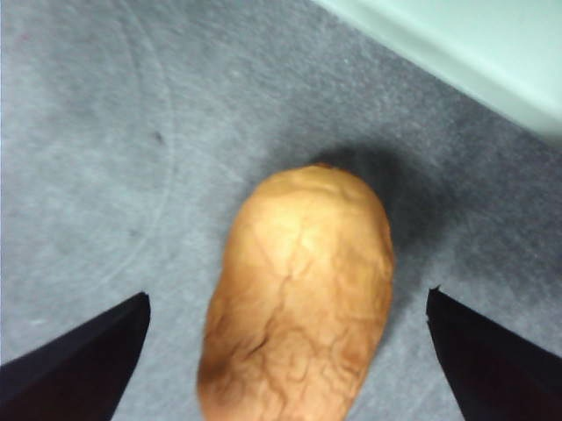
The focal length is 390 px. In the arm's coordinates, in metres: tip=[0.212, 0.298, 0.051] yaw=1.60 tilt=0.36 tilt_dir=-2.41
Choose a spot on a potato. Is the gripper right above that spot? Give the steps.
Potato: pixel (299, 306)
Where the gripper would land: (291, 304)
Error right in the image ≈ 0.006 m
Error up in the image ≈ 0.006 m
Image right, in the arm's axes = (cos(yaw), sin(yaw)) = (cos(1.60), sin(1.60)) = (-0.029, 1.000)
Image up, in the arm's axes = (-sin(yaw), cos(yaw)) = (-1.000, -0.029)
Move = error right × image right + error up × image up = 0.006 × (-0.029, 1.000) + 0.006 × (-1.000, -0.029) = (-0.006, 0.006) m
Goal = tip + move = (0.212, 0.298) + (-0.006, 0.006) = (0.206, 0.304) m
Length of the move = √((-0.006)² + 0.006²) = 0.008 m
Lined up (within 0.02 m)? 0.008 < 0.02, so yes
